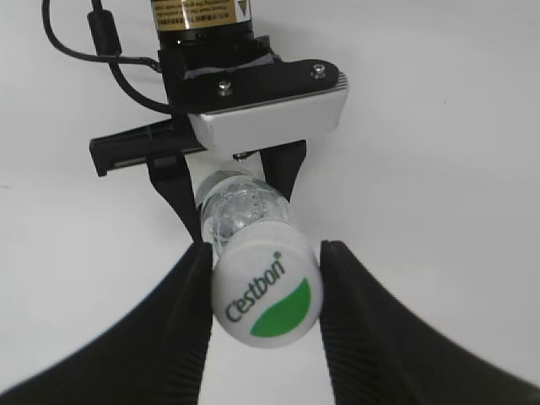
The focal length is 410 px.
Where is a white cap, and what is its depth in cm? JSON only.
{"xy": [267, 283], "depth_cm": 10.8}
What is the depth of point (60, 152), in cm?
32.4
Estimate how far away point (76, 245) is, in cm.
33.3
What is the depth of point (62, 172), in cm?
32.6
